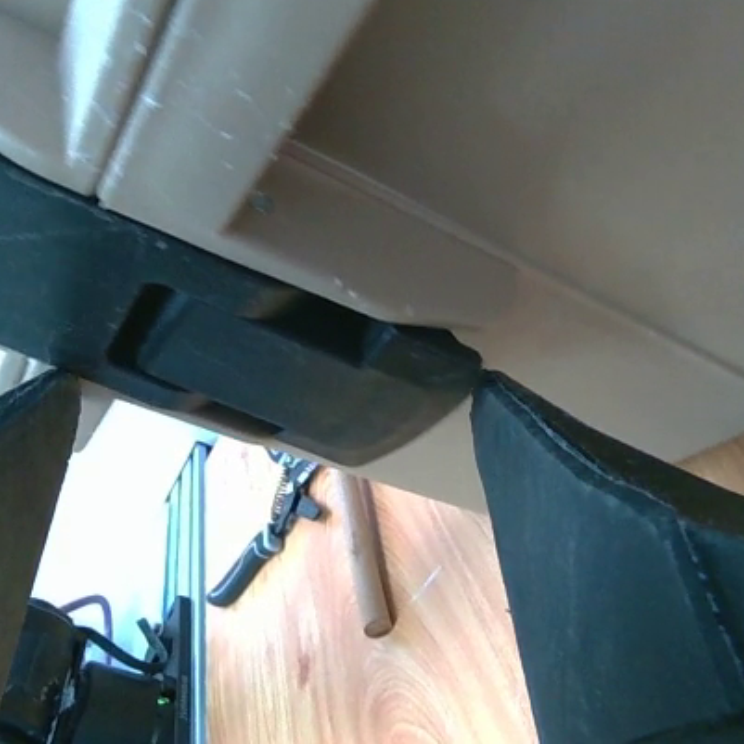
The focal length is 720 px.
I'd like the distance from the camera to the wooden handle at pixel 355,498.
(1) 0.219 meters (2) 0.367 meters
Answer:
2
